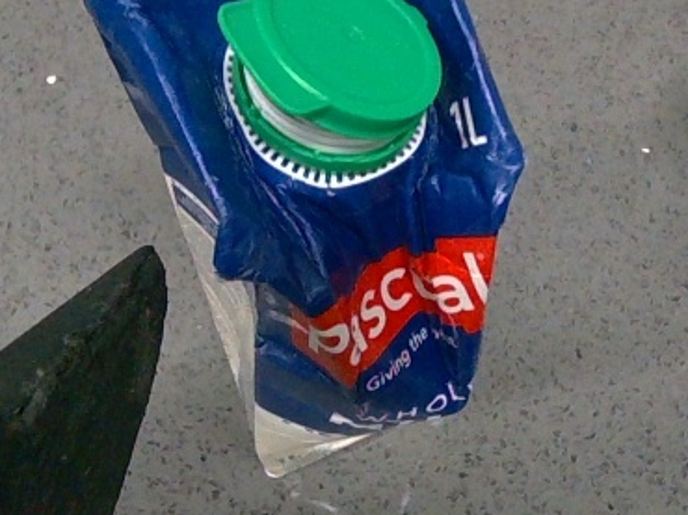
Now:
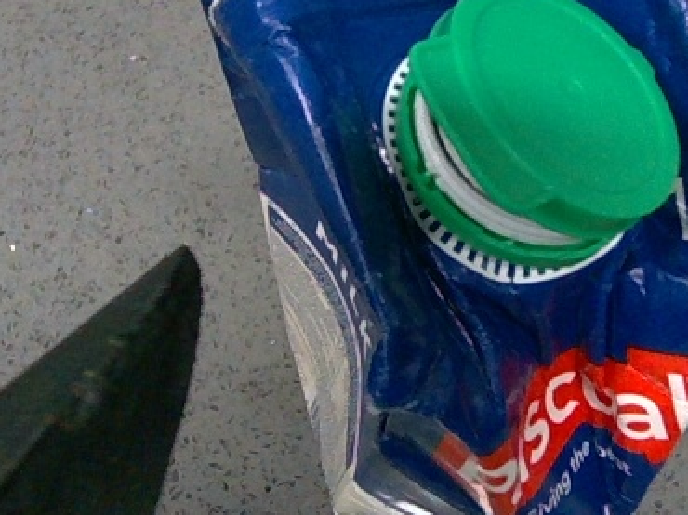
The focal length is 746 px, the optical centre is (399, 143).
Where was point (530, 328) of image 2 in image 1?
[353, 226]
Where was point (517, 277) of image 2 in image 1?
[333, 183]
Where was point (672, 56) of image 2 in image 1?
[441, 10]
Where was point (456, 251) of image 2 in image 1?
[283, 166]
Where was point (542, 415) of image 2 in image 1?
[378, 302]
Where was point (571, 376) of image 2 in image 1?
[402, 272]
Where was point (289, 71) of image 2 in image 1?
[140, 37]
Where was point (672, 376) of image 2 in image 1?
[466, 255]
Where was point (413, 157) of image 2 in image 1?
[243, 97]
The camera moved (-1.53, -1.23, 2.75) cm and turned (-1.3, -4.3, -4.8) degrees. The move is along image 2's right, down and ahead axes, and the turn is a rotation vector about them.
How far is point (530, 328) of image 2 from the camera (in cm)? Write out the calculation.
Same point in image 1: (353, 226)
Lens distortion: small
Without the rotation = (353, 226) rotated by (1.3, 4.3, 4.8) degrees = (403, 207)
Parallax in x = 403 - 530 = -127 px
Pixels from centre = 403 - 399 = 4 px
Depth = (focal length × move right - pixels from centre × move ahead) / parallax = (746 × (-1.53) - 4 × 2.75) / (-127) = (-1141.38 - 11) / (-127) = -1152.38 / (-127) = 9.1 cm
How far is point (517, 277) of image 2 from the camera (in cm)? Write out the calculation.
Same point in image 1: (333, 183)
Lens distortion: small
Without the rotation = (333, 183) rotated by (1.3, 4.3, 4.8) degrees = (387, 163)
Parallax in x = 387 - 517 = -130 px
Pixels from centre = 387 - 399 = -12 px
Depth = (focal length × move right - pixels from centre × move ahead) / parallax = (746 × (-1.53) - (-12) × 2.75) / (-130) = (-1141.38 - (-33)) / (-130) = -1108.38 / (-130) = 8.5 cm
